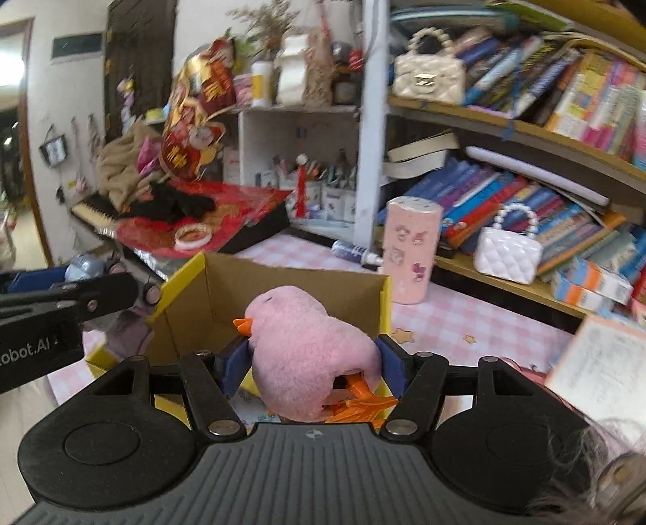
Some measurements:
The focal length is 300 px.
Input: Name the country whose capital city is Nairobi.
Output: Nairobi is the capital of Kenya.
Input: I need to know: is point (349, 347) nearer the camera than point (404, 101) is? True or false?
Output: true
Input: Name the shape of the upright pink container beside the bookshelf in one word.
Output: Cylindrical
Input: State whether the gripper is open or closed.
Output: Partly open, around a plush toy
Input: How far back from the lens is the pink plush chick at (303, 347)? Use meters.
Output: approx. 0.114 m
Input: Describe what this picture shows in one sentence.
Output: A robot gripper holds a pink plush bird with orange feet in front of an open yellow-edged box on a checked tablecloth, with shelves of books and other items behind it.
